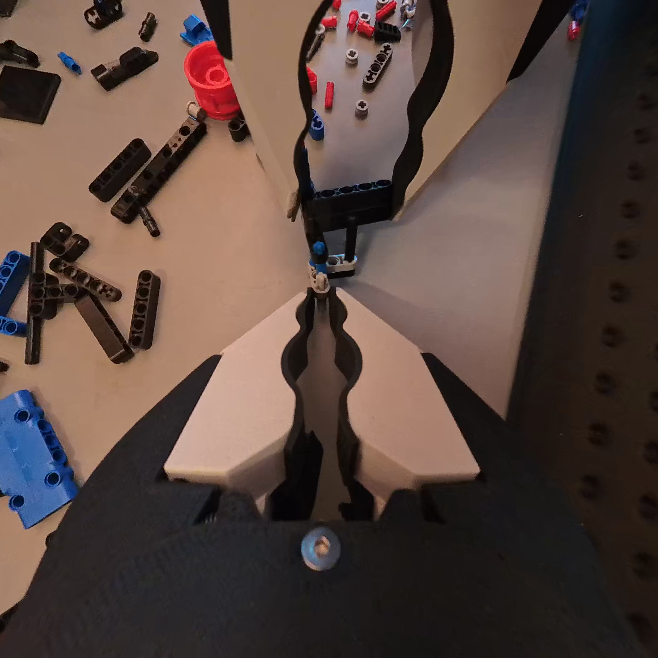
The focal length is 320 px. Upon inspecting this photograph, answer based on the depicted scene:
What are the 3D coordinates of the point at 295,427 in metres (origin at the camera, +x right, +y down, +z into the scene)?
(-0.008, 0.023, 0.073)

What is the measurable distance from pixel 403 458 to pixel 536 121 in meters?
0.219

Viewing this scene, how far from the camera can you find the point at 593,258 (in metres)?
0.153

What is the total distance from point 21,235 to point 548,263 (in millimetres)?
274

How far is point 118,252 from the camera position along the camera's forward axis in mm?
166

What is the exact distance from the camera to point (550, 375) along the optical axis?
14.7 cm

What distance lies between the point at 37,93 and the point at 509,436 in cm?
28.1

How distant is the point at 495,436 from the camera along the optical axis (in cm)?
7.1

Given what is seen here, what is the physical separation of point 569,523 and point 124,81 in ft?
0.899

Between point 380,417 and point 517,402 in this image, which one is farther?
point 517,402

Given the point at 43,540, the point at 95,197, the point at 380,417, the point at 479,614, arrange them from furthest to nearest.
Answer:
the point at 95,197, the point at 43,540, the point at 380,417, the point at 479,614

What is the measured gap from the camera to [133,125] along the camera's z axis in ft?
0.590

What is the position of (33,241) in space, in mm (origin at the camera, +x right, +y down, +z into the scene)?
(-151, -45, 161)

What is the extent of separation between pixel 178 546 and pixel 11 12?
31.7cm

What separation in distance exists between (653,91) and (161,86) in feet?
0.883

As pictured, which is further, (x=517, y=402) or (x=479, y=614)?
(x=517, y=402)

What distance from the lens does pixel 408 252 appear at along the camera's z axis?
171mm

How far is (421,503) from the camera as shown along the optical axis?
5.9 centimetres

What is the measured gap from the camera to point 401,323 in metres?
0.164

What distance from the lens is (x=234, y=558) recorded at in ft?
0.158

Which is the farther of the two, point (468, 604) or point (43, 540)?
point (43, 540)

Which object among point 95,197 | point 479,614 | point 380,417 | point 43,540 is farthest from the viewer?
point 95,197

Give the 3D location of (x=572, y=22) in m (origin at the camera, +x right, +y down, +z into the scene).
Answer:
(0.148, -0.186, 0.195)
